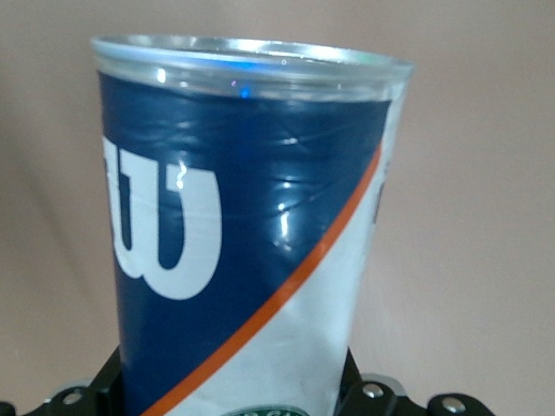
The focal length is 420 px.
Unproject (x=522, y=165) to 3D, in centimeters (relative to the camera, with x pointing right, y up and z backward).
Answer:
(19.6, 3.4, -33.7)

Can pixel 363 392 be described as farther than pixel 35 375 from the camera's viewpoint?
No

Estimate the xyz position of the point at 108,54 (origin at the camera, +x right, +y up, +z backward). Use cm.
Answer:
(-3.7, 3.4, -8.8)

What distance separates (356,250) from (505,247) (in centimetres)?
19.4

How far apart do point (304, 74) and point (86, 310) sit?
0.328m

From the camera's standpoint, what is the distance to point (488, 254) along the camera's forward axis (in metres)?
0.341

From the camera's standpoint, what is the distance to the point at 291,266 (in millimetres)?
96

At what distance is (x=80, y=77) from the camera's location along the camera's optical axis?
1.094 feet

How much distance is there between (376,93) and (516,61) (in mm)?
141

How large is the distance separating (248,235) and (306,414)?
53mm

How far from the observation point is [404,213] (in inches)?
13.36

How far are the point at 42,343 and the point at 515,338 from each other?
39.4 centimetres

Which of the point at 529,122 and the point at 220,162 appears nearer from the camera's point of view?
the point at 220,162

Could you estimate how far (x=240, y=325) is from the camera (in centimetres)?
9.7

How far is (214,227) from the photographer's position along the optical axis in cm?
9.1

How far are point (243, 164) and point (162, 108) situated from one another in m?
0.021

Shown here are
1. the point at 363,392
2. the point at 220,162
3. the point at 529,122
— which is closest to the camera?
the point at 220,162

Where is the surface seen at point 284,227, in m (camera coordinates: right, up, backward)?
(0.001, -0.004, -0.093)

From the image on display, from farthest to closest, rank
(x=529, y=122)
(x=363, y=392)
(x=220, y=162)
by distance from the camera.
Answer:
(x=529, y=122) > (x=363, y=392) > (x=220, y=162)

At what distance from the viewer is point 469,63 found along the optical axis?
13.09 inches

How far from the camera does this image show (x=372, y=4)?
0.330 meters

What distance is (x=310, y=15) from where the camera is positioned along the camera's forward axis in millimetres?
331

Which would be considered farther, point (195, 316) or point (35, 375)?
point (35, 375)
